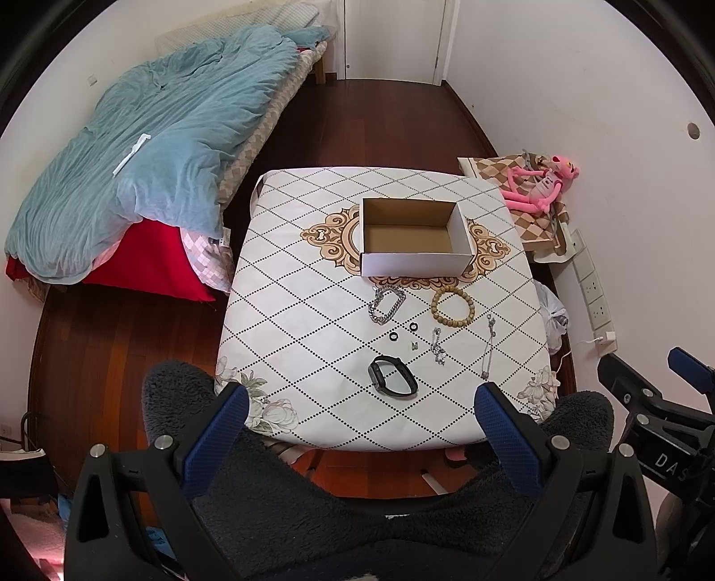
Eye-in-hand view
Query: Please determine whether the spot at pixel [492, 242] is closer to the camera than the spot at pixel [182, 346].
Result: Yes
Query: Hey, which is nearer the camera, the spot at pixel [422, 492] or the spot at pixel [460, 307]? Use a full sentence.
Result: Depth-wise, of the spot at pixel [422, 492] and the spot at pixel [460, 307], the nearer is the spot at pixel [460, 307].
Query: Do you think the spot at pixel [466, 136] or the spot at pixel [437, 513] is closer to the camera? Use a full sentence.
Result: The spot at pixel [466, 136] and the spot at pixel [437, 513] differ in depth, and the closer of them is the spot at pixel [437, 513].
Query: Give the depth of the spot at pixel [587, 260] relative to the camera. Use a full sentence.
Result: The spot at pixel [587, 260] has a depth from the camera of 670 millimeters.
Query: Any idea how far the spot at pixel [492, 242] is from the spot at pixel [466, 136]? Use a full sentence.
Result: The direct distance between the spot at pixel [492, 242] and the spot at pixel [466, 136] works out to 1382 millimeters.
